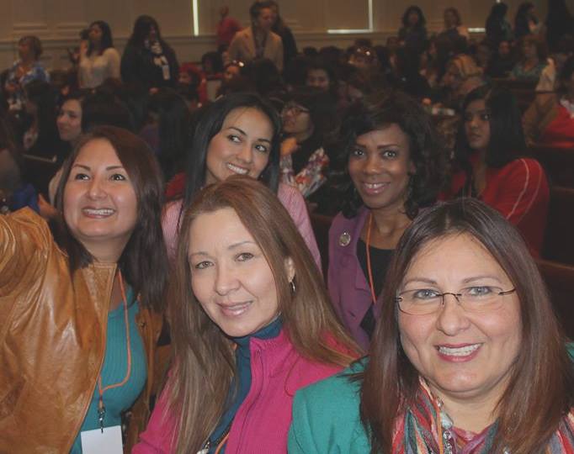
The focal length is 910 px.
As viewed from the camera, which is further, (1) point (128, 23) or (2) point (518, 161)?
(1) point (128, 23)

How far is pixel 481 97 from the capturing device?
515 centimetres

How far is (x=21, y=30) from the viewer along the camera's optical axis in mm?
14211

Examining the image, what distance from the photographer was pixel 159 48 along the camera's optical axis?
10.5 metres

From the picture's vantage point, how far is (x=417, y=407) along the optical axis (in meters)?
2.08

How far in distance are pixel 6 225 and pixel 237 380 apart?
31.1 inches

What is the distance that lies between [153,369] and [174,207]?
0.78 metres

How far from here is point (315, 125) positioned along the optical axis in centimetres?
612

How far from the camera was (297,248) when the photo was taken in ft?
8.25

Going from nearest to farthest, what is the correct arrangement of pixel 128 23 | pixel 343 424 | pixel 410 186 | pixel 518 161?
1. pixel 343 424
2. pixel 410 186
3. pixel 518 161
4. pixel 128 23

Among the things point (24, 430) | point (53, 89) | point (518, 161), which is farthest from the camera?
point (53, 89)

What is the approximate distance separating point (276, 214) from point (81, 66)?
9.18 meters

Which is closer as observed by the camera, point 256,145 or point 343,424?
point 343,424

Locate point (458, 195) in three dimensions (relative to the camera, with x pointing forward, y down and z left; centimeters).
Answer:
(505, -18, -95)

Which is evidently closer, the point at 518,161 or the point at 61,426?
the point at 61,426

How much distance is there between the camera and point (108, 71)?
11031mm

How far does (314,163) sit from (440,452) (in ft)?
12.3

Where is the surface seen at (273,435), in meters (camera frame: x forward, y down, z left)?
(2.42, 0.55, 0.04)

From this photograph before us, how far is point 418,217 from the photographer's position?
2.13 m

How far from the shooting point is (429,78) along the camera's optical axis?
11.6m

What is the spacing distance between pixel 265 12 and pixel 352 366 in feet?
28.3

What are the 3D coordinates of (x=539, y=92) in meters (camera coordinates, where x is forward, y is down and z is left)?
(8.85, -1.31, -2.45)

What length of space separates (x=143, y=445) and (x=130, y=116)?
11.1 ft
